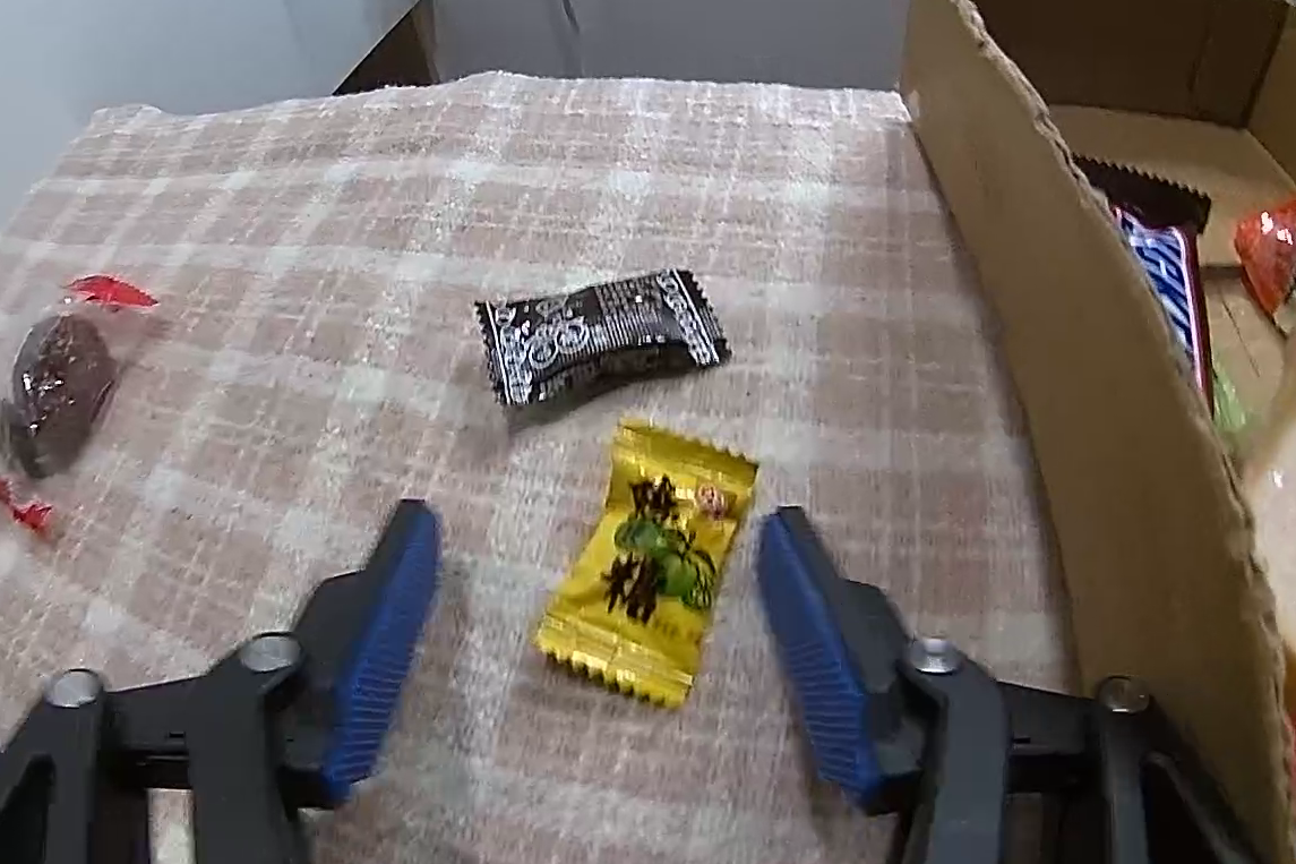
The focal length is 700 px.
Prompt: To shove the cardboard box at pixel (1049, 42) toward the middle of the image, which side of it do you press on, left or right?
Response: right

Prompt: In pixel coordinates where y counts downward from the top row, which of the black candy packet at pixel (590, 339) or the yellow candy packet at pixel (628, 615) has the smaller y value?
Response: the black candy packet

